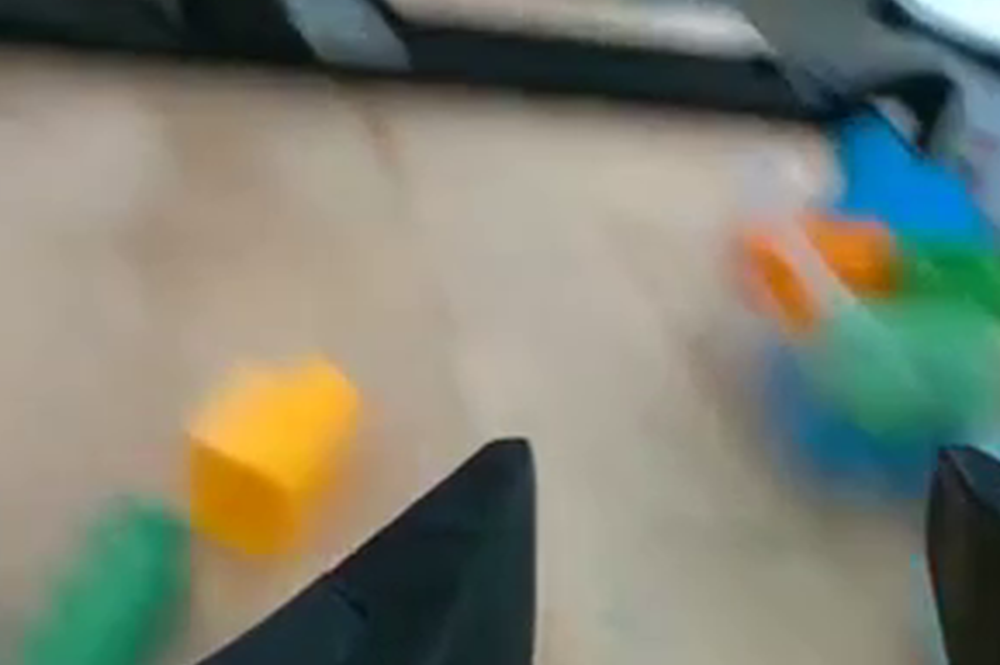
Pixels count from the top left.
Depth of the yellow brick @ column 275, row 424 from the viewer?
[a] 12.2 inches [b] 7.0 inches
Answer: [a]
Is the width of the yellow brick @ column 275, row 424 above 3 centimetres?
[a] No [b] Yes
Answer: [b]
